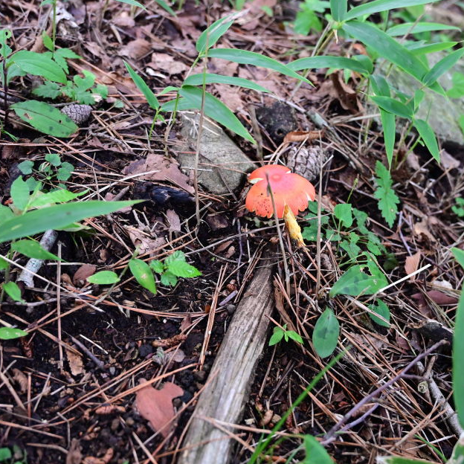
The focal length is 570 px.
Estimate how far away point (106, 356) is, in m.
0.477
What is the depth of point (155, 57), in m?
0.693
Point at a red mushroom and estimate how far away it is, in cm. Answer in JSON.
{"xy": [279, 195], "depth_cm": 52.2}
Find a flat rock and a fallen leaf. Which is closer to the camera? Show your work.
Flat rock: at (213, 157), depth: about 61.2 cm
Fallen leaf: at (158, 406), depth: about 45.7 cm
Compare the depths: 45.7 < 61.2
Closer: fallen leaf
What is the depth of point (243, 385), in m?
0.474
